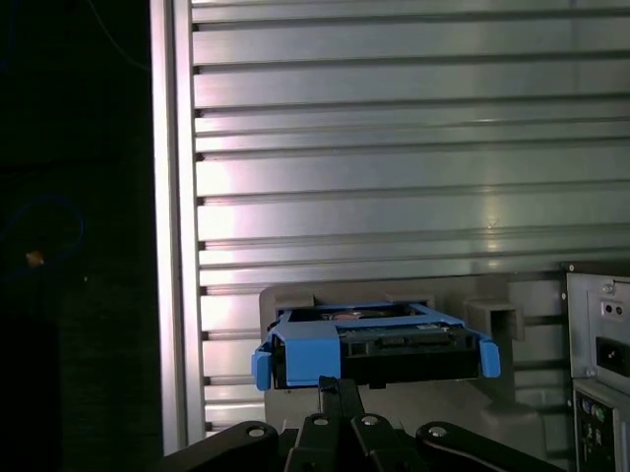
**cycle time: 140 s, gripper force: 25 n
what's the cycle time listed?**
140 s

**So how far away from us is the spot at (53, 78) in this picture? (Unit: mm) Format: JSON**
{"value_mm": 1167}

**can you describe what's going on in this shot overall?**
a dark gripper reaches in from the bottom edge towards a boxy part in a coloured plastic frame, which sits on a grey-beige holder. behind it is a ridged metal surface, with some metal-cased equipment at the lower right. the left side of the view is mostly dark.

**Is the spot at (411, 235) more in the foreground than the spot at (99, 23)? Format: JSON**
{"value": true}

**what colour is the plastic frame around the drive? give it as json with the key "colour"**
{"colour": "blue"}

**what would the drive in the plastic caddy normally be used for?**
storing computer data

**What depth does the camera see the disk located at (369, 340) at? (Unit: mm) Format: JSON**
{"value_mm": 191}

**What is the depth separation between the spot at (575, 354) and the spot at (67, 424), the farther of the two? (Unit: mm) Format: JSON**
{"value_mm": 800}

